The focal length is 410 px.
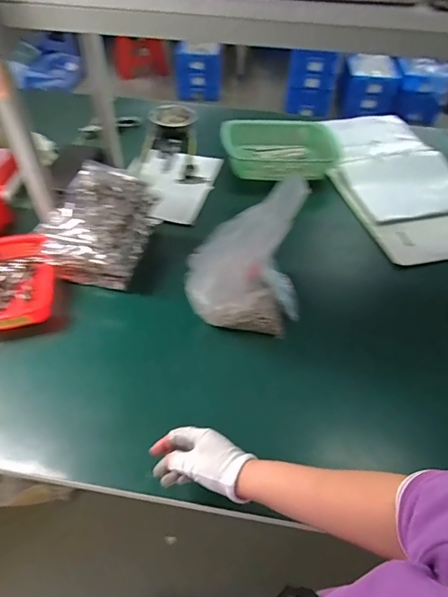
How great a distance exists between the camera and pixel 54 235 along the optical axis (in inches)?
29.42

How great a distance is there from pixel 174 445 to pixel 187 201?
0.632m

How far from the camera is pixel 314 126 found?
118.2 cm

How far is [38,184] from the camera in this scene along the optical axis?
725mm

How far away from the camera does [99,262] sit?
755mm

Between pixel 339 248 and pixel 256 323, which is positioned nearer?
pixel 256 323

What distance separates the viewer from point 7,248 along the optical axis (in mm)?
817

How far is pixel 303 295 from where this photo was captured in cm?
127.3

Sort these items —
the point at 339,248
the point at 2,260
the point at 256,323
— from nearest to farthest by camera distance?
1. the point at 256,323
2. the point at 2,260
3. the point at 339,248

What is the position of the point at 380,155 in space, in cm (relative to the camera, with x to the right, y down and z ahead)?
(44.2, -40.3, 115.4)

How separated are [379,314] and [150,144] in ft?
2.570

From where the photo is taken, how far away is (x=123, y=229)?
773mm

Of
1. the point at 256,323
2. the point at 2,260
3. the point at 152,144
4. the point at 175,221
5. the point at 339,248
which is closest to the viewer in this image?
the point at 256,323

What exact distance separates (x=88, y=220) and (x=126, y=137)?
0.664 metres

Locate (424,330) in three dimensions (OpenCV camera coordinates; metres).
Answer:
(0.428, 0.068, 0.874)

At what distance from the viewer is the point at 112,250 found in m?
0.744

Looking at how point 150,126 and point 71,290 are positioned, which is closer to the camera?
point 71,290

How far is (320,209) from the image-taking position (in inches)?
43.92

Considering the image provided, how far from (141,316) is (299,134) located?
2.569 feet

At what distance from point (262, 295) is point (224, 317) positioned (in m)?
0.080

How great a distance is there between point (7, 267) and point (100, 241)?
24.5cm

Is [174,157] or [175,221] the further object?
[174,157]

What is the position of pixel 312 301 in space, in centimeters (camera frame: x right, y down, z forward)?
(26.8, 0.8, 124.0)
